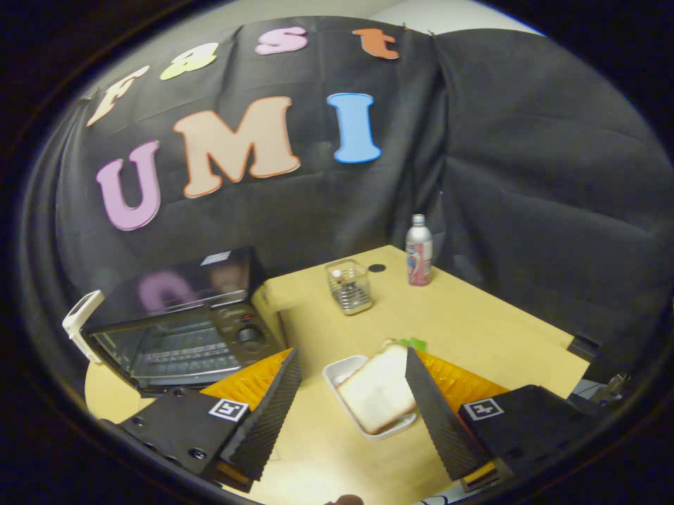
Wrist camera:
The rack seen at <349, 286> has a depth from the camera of 46 centimeters.
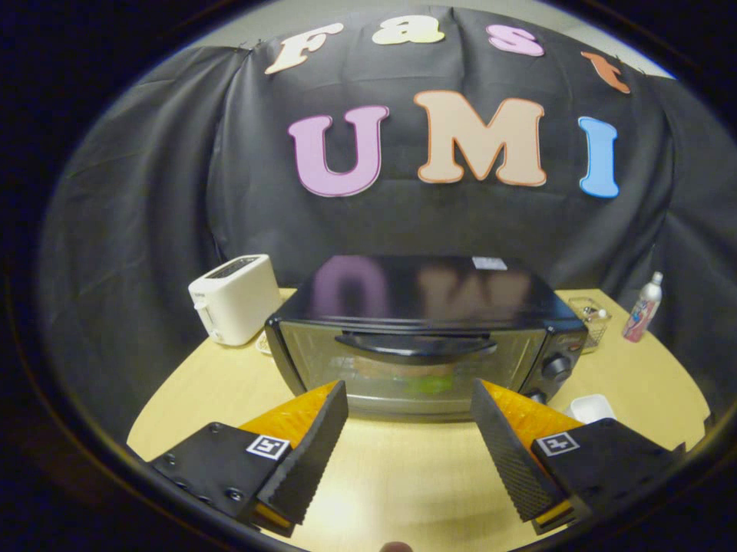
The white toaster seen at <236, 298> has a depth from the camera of 44 centimeters.
